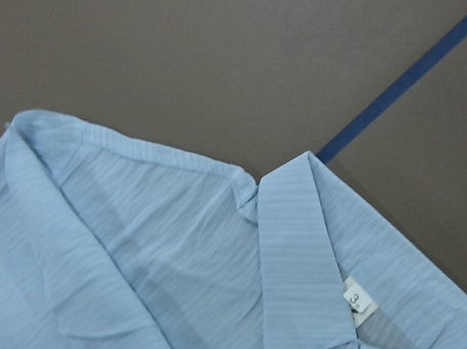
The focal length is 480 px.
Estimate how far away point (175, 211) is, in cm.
33.3
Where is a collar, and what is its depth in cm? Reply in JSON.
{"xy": [308, 316], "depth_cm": 29.9}
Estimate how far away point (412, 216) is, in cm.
29.0
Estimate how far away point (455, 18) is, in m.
0.30
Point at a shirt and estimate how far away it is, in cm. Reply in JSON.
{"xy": [154, 293], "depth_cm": 32.9}
